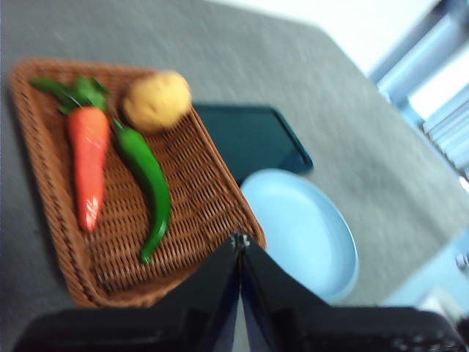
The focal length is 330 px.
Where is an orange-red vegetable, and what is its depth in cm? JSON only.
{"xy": [89, 161], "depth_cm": 34.2}
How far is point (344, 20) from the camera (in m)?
1.14
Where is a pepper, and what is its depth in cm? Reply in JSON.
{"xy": [149, 187], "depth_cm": 36.6}
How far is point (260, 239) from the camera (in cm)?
36.3
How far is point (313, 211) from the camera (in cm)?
52.6
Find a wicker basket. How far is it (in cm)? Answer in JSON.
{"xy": [201, 180], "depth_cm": 40.4}
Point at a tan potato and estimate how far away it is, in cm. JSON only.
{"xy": [155, 100], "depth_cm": 39.0}
